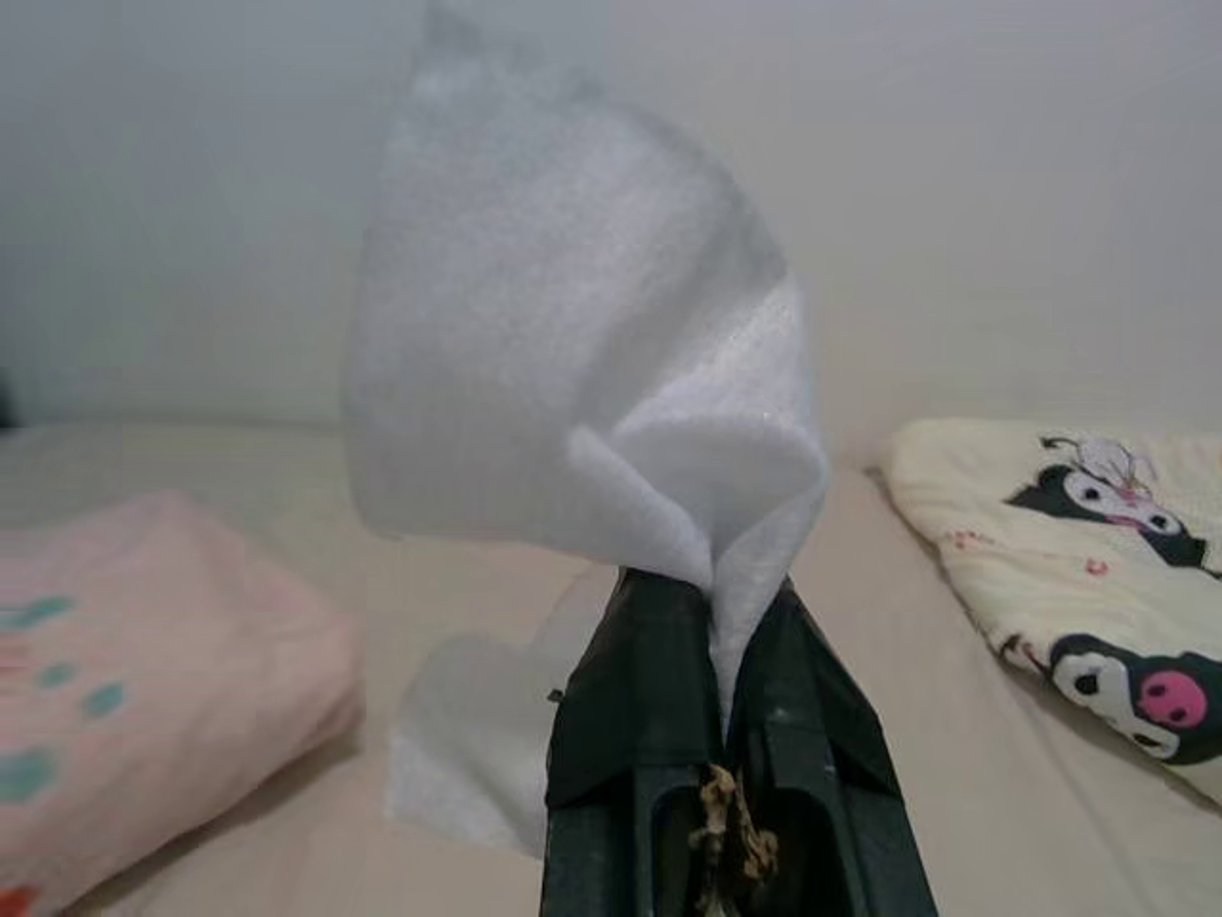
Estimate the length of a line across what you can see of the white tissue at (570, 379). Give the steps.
Physical span: about 5.3 cm
Edge pixels: (498, 537), (682, 138)
Span in the image = sqrt((682 - 498)^2 + (537 - 138)^2) = 439 px
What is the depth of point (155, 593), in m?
0.534
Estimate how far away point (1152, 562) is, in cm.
76.3
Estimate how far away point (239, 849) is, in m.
0.520
